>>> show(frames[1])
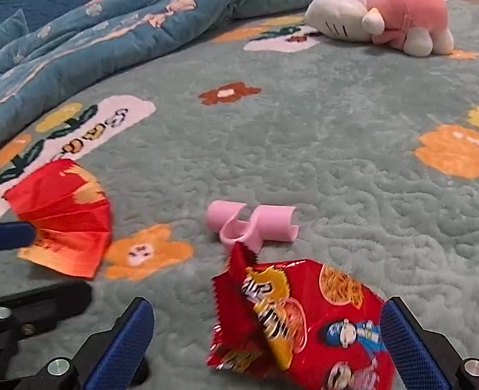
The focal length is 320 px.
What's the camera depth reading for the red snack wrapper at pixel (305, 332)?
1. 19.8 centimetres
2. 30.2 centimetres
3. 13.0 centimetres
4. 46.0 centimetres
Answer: 3
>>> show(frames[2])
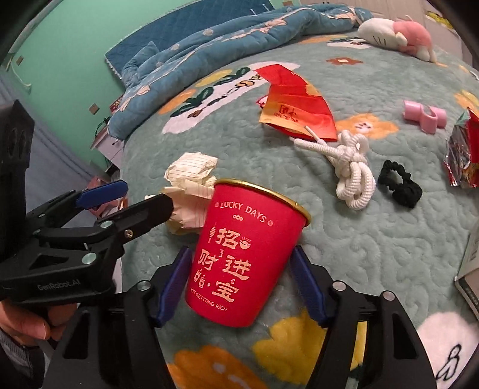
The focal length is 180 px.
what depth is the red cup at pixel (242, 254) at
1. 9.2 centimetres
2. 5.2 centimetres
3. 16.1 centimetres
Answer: 1
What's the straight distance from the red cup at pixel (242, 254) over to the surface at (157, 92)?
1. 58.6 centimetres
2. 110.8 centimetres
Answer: 1
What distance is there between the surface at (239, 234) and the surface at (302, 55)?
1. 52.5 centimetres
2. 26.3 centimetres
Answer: 1
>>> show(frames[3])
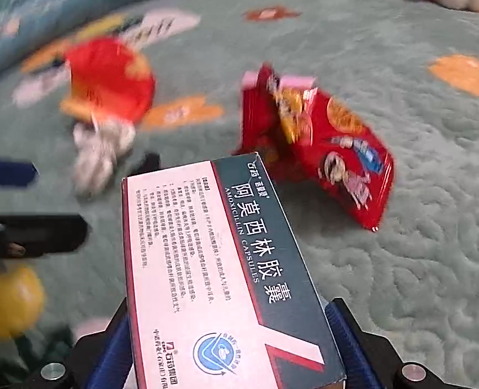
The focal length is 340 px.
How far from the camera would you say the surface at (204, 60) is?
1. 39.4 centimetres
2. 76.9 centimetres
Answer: 1
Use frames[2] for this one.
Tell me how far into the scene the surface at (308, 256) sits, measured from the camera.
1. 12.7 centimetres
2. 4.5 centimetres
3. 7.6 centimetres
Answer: 1
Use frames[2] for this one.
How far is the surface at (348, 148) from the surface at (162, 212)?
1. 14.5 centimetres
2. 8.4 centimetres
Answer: 1
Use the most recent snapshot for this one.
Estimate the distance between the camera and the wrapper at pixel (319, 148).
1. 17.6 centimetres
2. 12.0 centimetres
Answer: 1
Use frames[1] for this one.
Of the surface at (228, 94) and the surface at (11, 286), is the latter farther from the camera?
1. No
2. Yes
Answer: 1
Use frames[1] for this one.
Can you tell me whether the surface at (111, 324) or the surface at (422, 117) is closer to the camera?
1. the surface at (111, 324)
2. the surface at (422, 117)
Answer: 1
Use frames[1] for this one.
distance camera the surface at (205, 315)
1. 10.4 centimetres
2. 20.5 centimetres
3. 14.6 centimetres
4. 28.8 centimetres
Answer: 2
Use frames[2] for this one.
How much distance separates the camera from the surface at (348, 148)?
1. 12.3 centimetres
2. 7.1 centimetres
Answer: 1
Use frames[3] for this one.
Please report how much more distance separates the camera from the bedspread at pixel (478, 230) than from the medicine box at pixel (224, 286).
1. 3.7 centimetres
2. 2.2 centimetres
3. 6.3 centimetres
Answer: 3
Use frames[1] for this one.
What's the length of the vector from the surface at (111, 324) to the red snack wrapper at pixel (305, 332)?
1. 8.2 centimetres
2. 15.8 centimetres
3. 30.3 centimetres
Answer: 2
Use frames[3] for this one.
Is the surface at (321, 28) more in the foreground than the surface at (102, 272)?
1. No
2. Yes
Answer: 1
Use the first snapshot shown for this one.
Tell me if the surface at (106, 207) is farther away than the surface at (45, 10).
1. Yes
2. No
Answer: 2
